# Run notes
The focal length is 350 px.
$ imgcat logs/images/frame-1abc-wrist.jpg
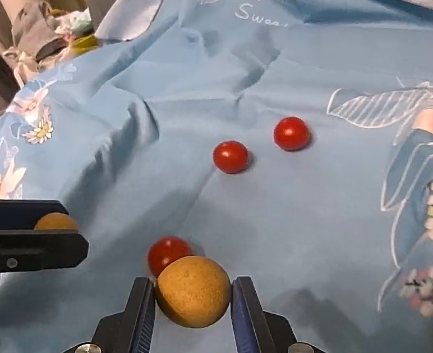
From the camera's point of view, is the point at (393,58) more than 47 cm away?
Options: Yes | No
No
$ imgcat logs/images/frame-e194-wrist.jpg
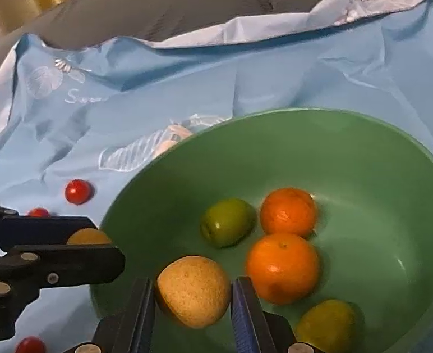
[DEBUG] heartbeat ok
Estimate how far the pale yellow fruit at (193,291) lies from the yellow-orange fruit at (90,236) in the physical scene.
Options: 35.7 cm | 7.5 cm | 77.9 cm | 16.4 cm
7.5 cm
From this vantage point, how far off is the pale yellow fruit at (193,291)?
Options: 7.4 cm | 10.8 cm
10.8 cm
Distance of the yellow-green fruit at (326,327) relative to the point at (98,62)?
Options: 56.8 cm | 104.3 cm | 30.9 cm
56.8 cm
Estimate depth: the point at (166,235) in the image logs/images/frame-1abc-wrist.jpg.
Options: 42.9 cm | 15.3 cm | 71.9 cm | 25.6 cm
25.6 cm
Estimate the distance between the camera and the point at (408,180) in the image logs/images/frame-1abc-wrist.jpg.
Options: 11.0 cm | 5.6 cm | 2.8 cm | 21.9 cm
21.9 cm
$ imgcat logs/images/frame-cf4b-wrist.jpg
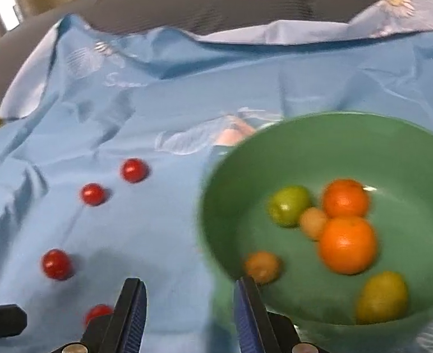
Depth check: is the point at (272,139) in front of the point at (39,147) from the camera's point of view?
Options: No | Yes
Yes
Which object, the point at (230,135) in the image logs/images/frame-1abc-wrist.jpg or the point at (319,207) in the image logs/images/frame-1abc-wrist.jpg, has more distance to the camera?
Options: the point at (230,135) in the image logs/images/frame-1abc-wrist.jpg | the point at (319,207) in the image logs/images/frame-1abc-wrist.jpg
the point at (230,135) in the image logs/images/frame-1abc-wrist.jpg
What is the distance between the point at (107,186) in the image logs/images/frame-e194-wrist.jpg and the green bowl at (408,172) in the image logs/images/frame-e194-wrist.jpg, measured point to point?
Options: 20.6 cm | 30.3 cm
30.3 cm
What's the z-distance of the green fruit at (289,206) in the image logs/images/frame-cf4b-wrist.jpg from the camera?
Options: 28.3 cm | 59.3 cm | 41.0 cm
28.3 cm
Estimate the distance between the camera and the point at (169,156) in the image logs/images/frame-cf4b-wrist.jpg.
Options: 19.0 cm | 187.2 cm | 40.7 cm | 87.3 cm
40.7 cm
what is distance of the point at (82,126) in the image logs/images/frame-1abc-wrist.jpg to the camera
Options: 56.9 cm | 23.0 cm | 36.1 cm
36.1 cm
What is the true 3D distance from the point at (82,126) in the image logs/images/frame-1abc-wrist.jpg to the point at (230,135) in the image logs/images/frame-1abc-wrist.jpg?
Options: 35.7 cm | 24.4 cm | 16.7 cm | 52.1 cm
16.7 cm
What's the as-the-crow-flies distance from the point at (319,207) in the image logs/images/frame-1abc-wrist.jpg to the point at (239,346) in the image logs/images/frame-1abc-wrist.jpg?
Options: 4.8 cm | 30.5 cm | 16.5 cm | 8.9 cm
16.5 cm
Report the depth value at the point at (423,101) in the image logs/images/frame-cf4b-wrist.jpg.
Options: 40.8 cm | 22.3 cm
40.8 cm
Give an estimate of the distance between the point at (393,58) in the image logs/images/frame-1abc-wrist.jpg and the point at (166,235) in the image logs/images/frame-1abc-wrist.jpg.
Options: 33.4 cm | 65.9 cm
33.4 cm
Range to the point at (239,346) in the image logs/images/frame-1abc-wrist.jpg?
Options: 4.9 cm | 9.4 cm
9.4 cm
